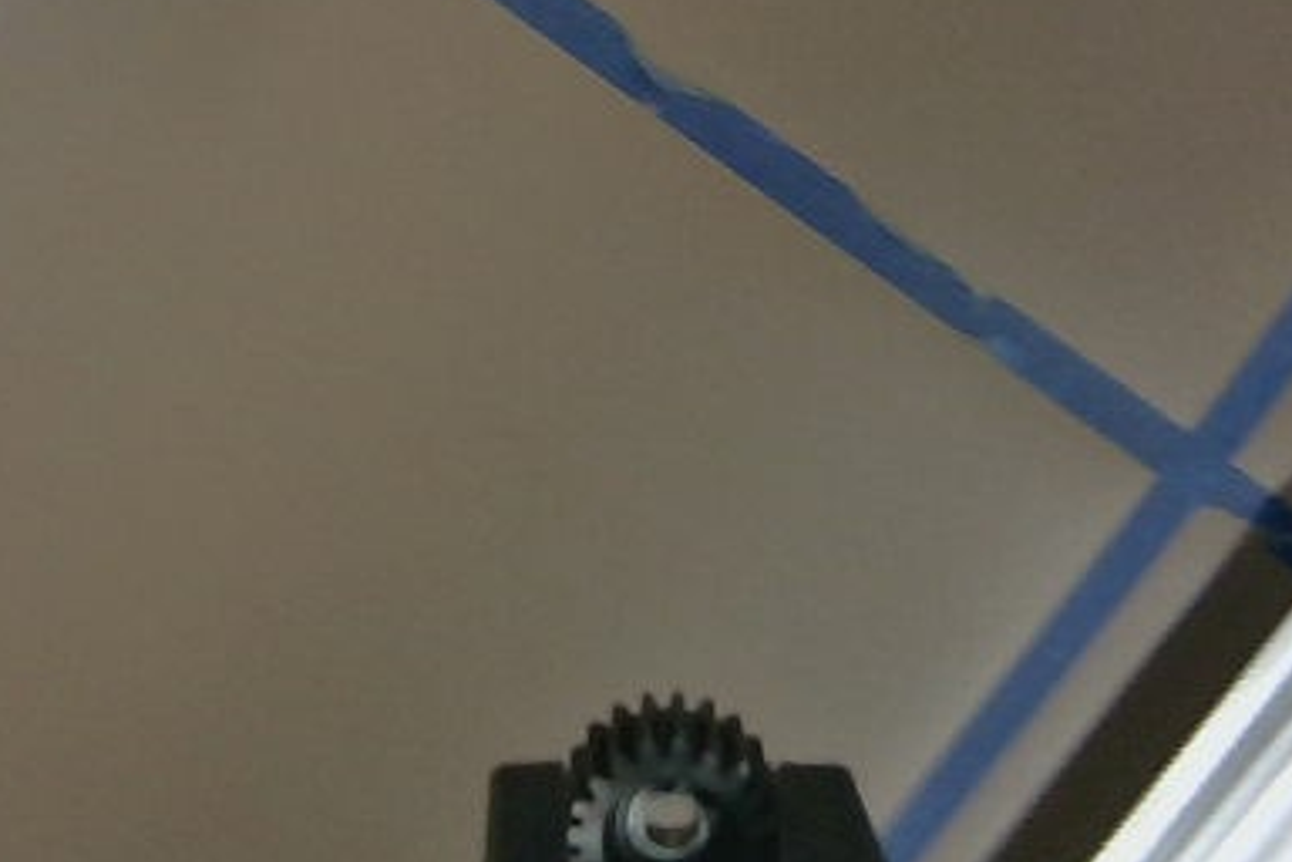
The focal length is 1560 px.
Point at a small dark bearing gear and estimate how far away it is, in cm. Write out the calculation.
Location: (671, 789)
Edges: (574, 824), (772, 808)
Span in pixels = sqrt((772 - 574)^2 + (824 - 808)^2) = 199 px
Actual span ≈ 1.9 cm
Distance = focal length * actual span / span in pixels = 1560 * 1.9 / 199 = 14.9 cm
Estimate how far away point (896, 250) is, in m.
0.292
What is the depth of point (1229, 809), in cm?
31.0
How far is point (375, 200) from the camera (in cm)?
29.0
